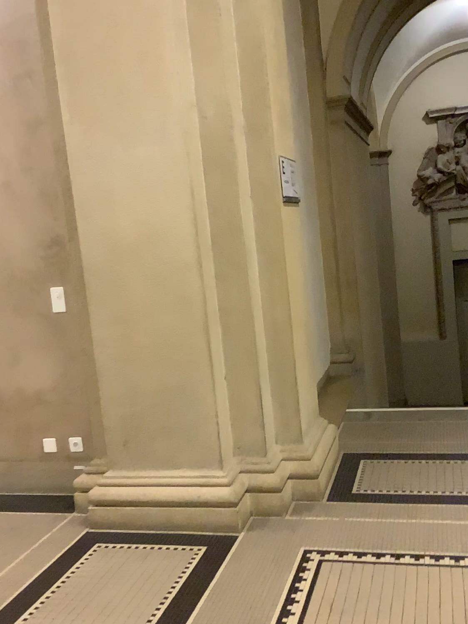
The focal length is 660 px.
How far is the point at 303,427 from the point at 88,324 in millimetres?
1327

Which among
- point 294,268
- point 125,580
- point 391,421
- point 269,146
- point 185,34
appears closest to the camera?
point 125,580

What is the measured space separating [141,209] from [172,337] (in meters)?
0.65

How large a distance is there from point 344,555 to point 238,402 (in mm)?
952

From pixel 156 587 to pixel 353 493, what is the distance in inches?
48.0

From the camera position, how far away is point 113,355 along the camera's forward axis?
3422 mm

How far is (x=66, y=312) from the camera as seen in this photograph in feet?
12.8

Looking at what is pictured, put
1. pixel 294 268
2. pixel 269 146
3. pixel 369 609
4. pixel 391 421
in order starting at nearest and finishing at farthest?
1. pixel 369 609
2. pixel 269 146
3. pixel 294 268
4. pixel 391 421

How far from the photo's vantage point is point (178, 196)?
3186 mm

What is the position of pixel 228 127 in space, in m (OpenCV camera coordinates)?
(-0.03, -0.92, 3.28)

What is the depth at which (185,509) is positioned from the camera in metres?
3.35

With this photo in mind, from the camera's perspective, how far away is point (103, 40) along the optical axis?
3175mm

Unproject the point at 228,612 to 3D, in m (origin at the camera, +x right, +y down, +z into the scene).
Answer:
(-0.02, 1.15, 2.56)

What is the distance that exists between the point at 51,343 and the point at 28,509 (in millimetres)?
946

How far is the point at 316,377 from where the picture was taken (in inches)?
161

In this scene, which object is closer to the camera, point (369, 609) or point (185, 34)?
point (369, 609)

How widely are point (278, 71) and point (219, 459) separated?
2.05 metres

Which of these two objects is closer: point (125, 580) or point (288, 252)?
point (125, 580)

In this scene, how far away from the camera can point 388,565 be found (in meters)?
2.76

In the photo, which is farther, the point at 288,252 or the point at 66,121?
the point at 288,252

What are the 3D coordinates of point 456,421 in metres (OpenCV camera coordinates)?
(1.54, 0.76, 4.54)

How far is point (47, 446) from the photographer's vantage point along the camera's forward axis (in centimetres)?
404

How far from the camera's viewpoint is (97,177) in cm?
331
